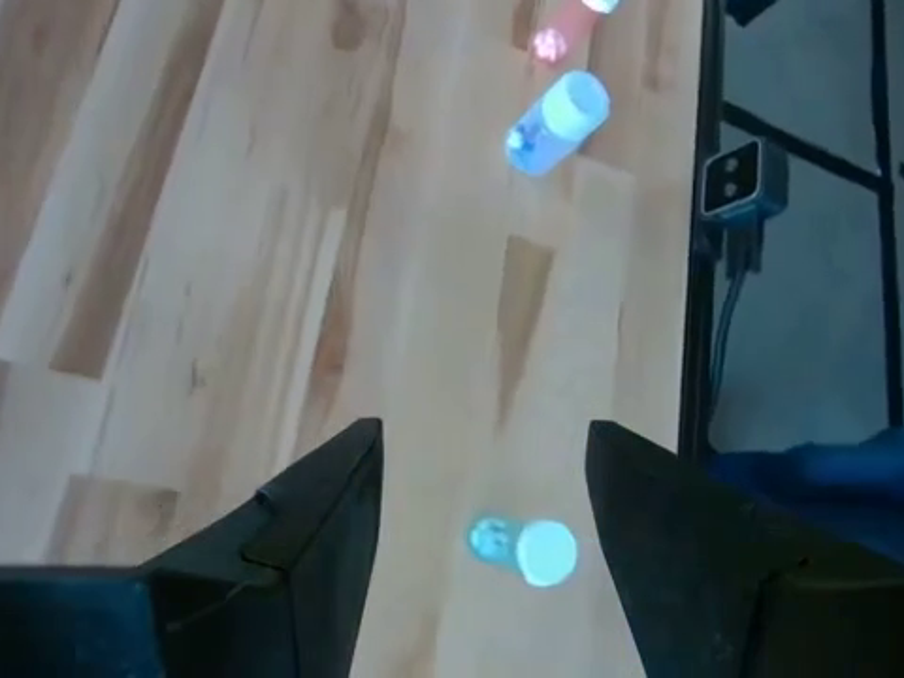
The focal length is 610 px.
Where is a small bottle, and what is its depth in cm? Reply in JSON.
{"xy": [569, 113], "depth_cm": 31.4}
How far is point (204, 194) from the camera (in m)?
0.293
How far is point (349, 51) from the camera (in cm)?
33.7
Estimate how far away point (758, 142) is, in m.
0.370
